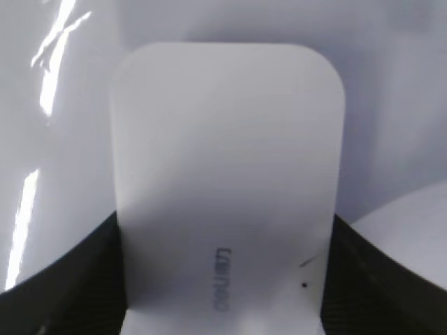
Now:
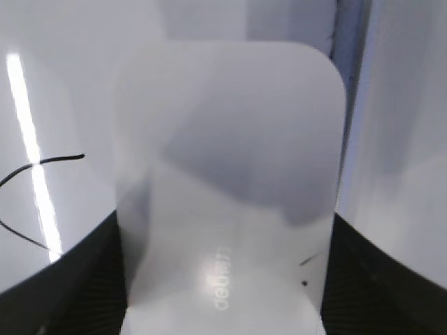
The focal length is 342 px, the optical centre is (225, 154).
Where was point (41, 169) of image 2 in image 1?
out of view
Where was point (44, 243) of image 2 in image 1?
out of view
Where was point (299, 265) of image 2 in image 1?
moved
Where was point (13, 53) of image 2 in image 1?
out of view
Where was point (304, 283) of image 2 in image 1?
moved
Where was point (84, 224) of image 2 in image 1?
out of view
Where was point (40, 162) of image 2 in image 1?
out of view
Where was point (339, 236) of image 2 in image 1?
on the gripper
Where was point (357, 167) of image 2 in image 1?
out of view
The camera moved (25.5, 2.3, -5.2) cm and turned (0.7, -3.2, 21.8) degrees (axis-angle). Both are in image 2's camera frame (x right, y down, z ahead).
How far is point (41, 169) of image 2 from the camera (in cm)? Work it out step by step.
In image 1: out of view, so can't triangulate
Depth ~ 18.3 cm
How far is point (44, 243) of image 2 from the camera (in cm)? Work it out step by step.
In image 1: out of view, so can't triangulate
Depth ~ 20.4 cm
